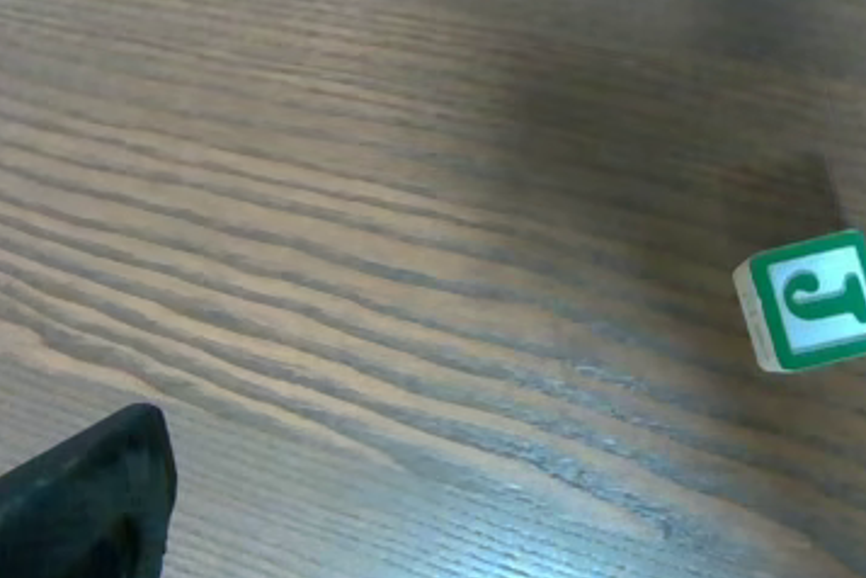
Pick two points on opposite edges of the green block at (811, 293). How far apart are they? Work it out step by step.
Physical size ≈ 2.9 cm
Endpoints: (799, 244), (830, 362)
Size in the image = √((830 - 799)² + (362 - 244)²) = 122 px
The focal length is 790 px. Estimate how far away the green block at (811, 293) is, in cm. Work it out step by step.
Depth = focal length × physical size / size in the image = 790 × 2.9 / 122 = 18.8 cm
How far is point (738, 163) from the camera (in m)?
0.236
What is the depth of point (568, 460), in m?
0.223
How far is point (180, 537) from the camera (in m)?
0.232
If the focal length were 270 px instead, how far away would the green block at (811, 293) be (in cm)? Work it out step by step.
Depth = focal length × physical size / size in the image = 270 × 2.9 / 122 = 6.4 cm
